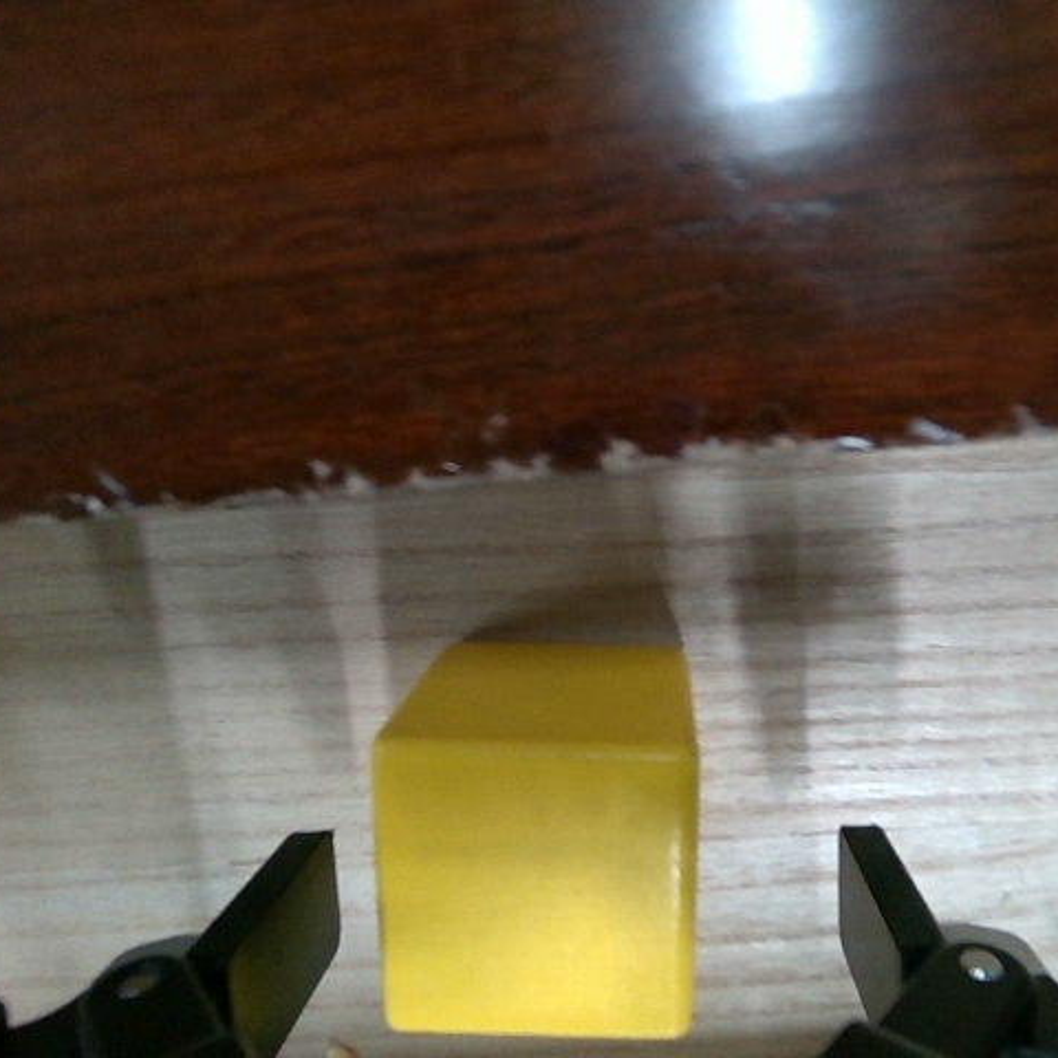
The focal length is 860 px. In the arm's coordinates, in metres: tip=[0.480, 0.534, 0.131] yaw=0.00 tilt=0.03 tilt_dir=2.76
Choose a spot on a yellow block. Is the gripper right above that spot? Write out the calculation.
Yellow block: at (534, 834)
Where the gripper would land: (588, 842)
Offset right in the image ≈ -0.005 m
Offset up in the image ≈ 0.019 m
Image right, in the arm's axes = (cos(yaw), sin(yaw)) = (cos(0.00), sin(0.00)) = (1.000, 0.000)
Image up, in the arm's axes = (-sin(yaw), cos(yaw)) = (0.000, 1.000)
Move = offset right × image right + offset up × image up = -0.005 × (1.000, 0.000) + 0.019 × (0.000, 1.000) = (-0.005, 0.019) m
Target = tip + move = (0.480, 0.534) + (-0.005, 0.019) = (0.475, 0.553) m
Length of the move = √((-0.005)² + 0.019²) = 0.01965 m
Lined up (within 0.02 m)? 0.01965 < 0.02, so yes
